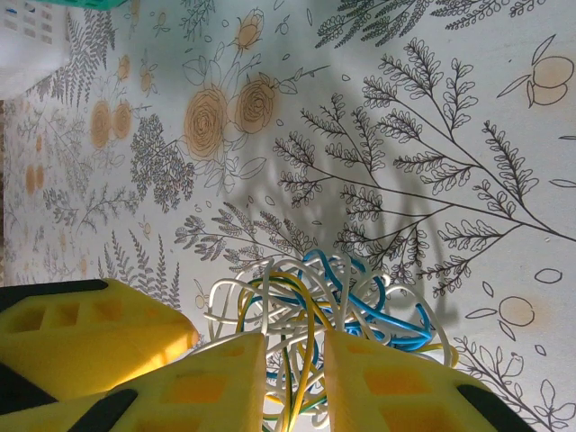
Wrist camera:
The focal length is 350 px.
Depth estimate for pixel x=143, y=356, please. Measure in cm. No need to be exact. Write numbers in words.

Thirteen centimetres

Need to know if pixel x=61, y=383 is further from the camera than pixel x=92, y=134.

No

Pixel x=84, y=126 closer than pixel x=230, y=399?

No

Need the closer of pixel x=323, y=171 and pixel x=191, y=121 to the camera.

Pixel x=323, y=171

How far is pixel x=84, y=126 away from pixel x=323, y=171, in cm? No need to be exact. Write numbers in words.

Twenty-seven centimetres

